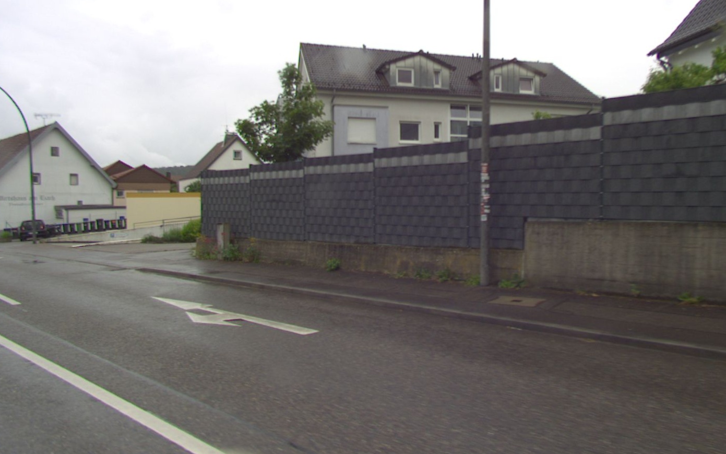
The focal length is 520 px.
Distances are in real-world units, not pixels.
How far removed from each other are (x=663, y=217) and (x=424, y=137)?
65.7 feet

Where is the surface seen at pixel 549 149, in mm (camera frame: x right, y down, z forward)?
(3086, -1239, 8366)

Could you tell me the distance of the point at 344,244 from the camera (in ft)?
39.9

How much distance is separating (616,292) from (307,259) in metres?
7.51

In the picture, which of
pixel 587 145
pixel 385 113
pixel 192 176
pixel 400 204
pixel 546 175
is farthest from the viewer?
pixel 192 176

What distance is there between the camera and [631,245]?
24.2 feet

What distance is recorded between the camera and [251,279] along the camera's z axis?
1217cm

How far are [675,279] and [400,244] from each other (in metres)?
5.34

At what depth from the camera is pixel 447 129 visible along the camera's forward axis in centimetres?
2685

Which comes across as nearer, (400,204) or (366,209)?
(400,204)

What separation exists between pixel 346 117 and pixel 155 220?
19.5 meters

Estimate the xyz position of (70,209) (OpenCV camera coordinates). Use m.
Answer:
(-28.02, -1.67, 52.58)

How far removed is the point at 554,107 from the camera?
27.7 metres

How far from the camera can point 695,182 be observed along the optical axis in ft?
22.3

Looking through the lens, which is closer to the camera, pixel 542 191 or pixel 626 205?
pixel 626 205

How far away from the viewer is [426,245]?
1033 cm

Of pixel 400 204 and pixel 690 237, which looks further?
pixel 400 204

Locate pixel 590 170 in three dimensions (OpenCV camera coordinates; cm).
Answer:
(357, -86, 787)

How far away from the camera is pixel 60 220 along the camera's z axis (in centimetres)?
5078

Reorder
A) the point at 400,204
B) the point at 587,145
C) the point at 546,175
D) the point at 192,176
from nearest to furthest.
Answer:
the point at 587,145 < the point at 546,175 < the point at 400,204 < the point at 192,176

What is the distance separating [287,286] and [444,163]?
4.06m

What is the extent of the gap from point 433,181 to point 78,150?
51.5m

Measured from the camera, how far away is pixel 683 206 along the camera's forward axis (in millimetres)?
6939
